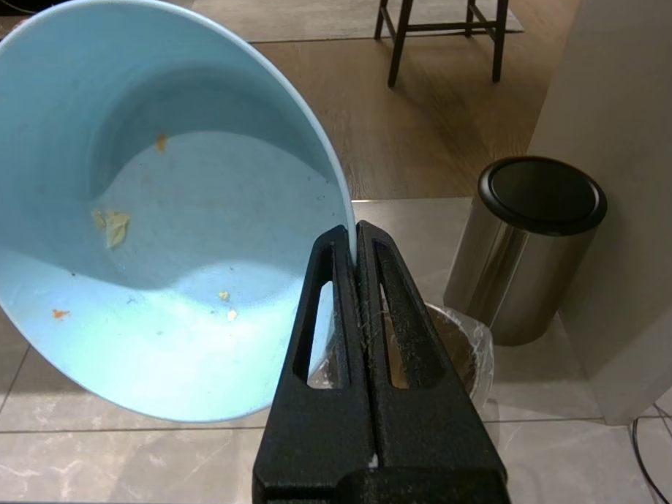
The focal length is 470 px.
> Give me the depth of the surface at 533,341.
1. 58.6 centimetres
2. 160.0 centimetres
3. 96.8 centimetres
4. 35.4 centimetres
3
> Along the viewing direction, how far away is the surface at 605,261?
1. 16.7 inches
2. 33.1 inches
2
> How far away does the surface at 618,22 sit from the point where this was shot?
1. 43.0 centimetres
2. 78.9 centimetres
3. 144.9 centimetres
2
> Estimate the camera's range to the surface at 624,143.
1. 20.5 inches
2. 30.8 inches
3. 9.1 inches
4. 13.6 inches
2
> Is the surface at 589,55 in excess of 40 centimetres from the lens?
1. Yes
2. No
1
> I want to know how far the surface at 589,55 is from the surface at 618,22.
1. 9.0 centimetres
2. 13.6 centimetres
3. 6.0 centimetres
1
